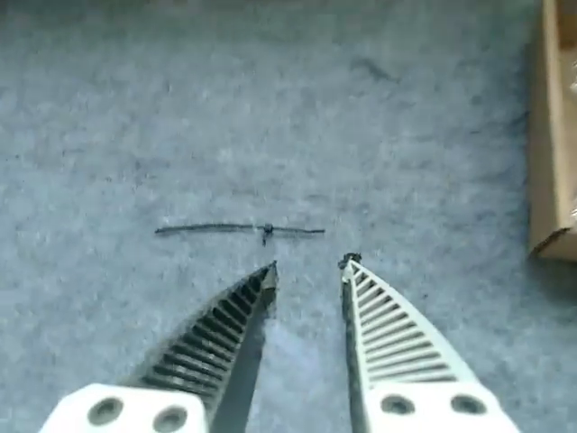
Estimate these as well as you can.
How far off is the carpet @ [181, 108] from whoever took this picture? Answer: 307 millimetres
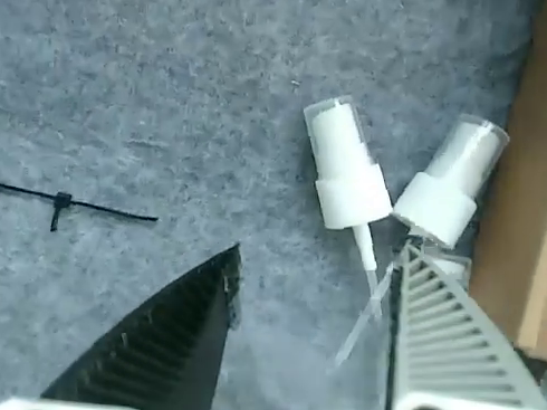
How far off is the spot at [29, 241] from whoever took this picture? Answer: 182 millimetres
